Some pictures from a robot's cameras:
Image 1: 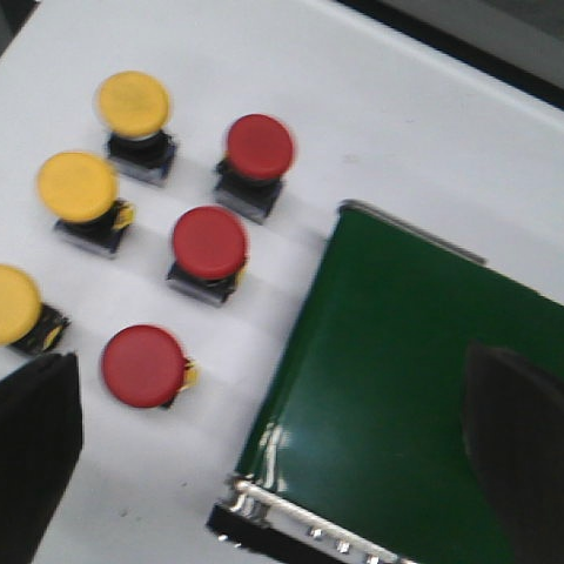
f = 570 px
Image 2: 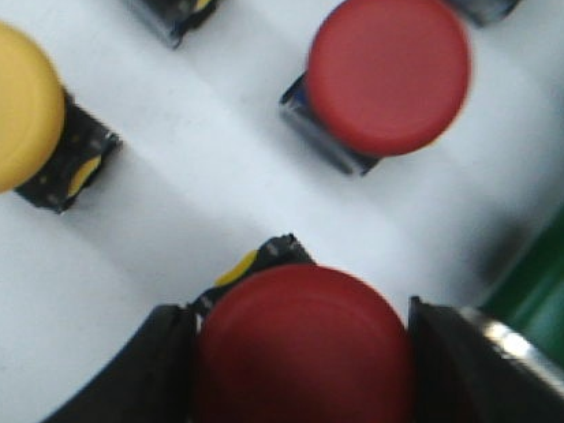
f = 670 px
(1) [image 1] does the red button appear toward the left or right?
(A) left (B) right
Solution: A
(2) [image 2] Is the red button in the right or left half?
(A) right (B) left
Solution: A
